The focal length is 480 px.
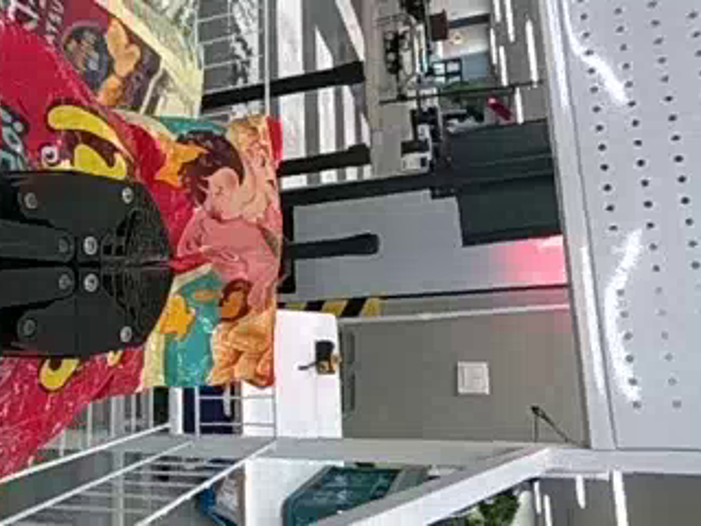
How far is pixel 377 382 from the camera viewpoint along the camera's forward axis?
6.680 feet

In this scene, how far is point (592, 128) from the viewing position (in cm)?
37.5

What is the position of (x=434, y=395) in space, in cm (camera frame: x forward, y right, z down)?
(196.6, 34.3, 54.4)

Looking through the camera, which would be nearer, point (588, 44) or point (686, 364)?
point (686, 364)

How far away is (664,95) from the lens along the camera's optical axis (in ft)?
1.205

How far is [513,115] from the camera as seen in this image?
22.176 ft

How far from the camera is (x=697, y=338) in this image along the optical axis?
1.119ft

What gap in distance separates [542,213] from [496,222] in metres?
0.123

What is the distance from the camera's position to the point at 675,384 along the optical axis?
0.341 meters

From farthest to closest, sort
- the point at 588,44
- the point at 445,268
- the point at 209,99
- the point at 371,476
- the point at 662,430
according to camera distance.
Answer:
the point at 445,268 > the point at 209,99 > the point at 371,476 > the point at 588,44 > the point at 662,430

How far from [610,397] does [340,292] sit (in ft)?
5.885

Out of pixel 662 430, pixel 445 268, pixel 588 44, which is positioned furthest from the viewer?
pixel 445 268

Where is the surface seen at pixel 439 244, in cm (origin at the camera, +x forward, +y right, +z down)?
(204.7, 37.6, -7.9)

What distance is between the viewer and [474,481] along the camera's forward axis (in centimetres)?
28.1

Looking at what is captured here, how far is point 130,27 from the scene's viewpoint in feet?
0.971

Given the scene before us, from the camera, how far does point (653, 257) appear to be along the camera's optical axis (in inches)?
13.93

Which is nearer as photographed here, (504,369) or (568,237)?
(568,237)

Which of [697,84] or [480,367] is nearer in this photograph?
[697,84]

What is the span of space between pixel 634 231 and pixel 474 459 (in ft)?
0.680

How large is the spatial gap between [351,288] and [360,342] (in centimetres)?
24.3

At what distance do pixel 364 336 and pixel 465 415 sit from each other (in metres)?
0.519

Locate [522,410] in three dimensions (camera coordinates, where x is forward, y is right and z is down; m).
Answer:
(1.861, 0.663, 0.573)

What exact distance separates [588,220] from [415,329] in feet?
5.543
